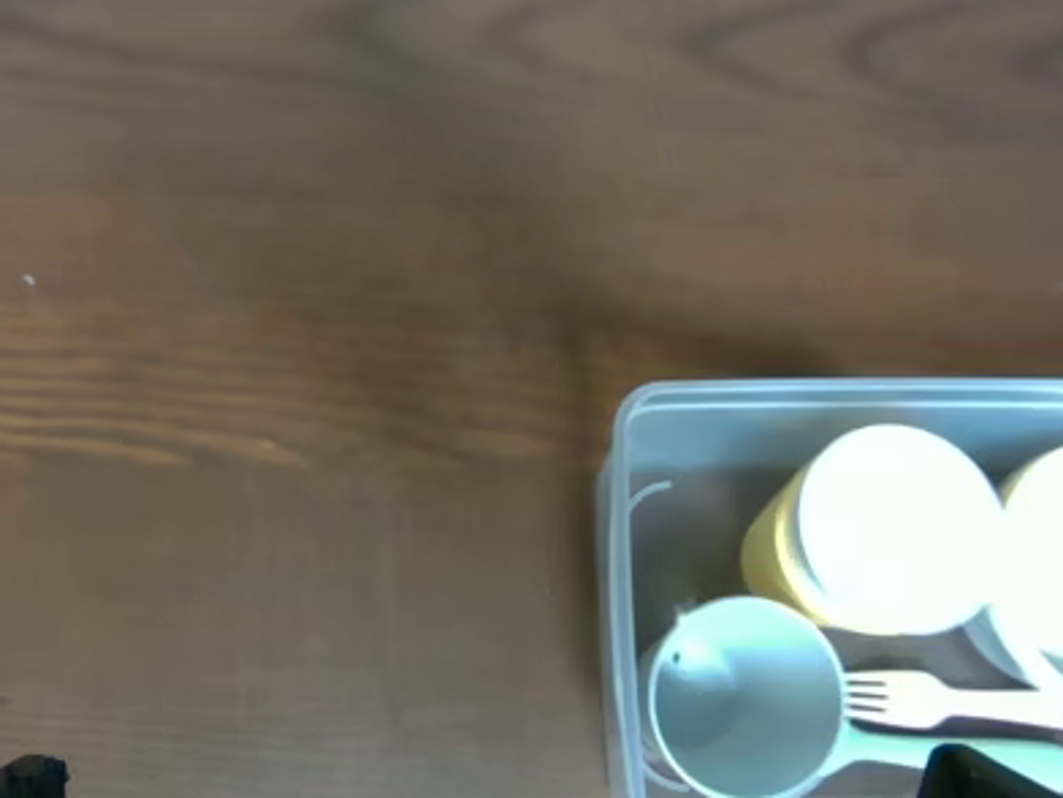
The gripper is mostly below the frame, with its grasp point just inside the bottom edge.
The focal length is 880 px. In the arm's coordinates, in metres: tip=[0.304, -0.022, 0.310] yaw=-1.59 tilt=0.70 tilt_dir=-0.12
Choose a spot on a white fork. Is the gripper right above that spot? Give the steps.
White fork: pixel (898, 698)
Where the gripper would land: (415, 721)
Offset right in the image ≈ 0.225 m
Offset up in the image ≈ 0.010 m
Image right, in the arm's axes = (cos(yaw), sin(yaw)) = (cos(-1.59), sin(-1.59)) = (-0.019, -1.000)
Image up, in the arm's axes = (-sin(yaw), cos(yaw)) = (1.000, -0.019)
Move = offset right * image right + offset up * image up = 0.225 * (-0.019, -1.000) + 0.010 * (1.000, -0.019) = (0.006, -0.225) m
New position = tip + move = (0.304, -0.022) + (0.006, -0.225) = (0.310, -0.247) m
Length of the move = sqrt(0.006^2 + (-0.225)^2) = 0.225 m
Lined up (within 0.02 m)? 0.225 >= 0.02, so no
